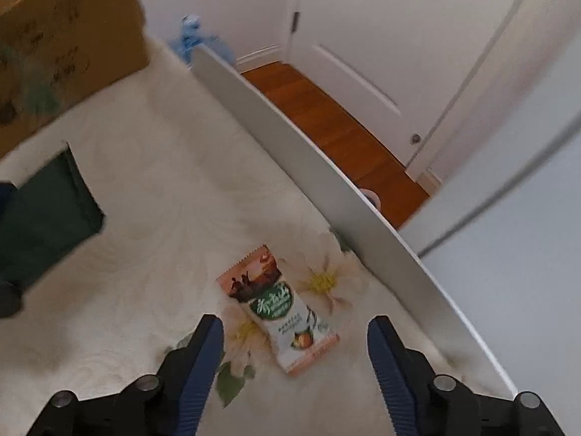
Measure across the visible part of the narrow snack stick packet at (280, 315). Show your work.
True size ≈ 5.5 cm
Endpoints: (238, 263), (315, 358)
Size in pixels = sqrt((315 - 238)^2 + (358 - 263)^2) = 122 px
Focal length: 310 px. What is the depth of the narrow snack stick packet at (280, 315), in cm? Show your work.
Depth = focal length * true size / size in pixels = 310 * 5.5 / 122 = 14.0 cm
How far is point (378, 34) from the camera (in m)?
0.842
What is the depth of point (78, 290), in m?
0.125
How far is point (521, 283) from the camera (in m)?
0.117
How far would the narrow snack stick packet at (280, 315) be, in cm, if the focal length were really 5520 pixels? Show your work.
Depth = focal length * true size / size in pixels = 5520 * 5.5 / 122 = 248.9 cm
